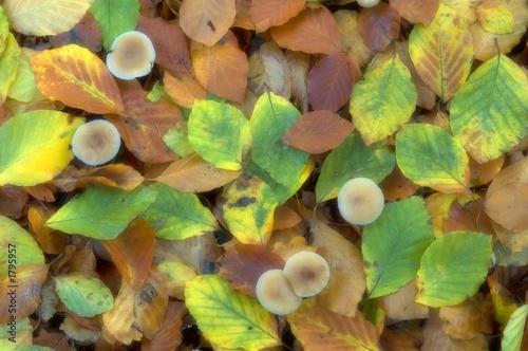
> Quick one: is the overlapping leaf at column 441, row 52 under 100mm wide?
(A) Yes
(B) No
A
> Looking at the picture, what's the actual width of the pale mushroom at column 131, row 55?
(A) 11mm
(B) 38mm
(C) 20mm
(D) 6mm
B
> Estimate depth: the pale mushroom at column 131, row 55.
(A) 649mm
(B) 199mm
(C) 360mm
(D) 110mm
A
